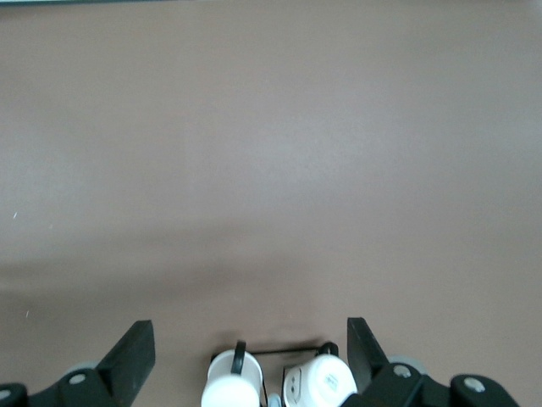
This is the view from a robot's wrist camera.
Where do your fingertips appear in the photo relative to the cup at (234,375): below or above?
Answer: above
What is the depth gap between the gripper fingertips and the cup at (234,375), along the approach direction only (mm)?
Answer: 310
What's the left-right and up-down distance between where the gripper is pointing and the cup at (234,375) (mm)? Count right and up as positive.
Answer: -46, -238
